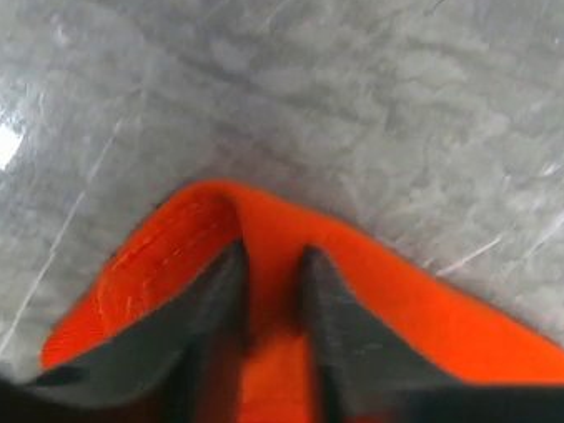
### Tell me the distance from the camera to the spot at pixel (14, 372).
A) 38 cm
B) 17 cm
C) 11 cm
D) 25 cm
B)

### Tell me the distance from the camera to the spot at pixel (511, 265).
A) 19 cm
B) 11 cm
A)

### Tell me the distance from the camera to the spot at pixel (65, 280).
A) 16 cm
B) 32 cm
A)

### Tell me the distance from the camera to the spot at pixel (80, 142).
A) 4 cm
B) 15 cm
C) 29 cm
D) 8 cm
B)

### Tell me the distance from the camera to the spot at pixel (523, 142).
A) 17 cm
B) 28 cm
A)

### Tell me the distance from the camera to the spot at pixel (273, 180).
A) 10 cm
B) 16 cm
B)

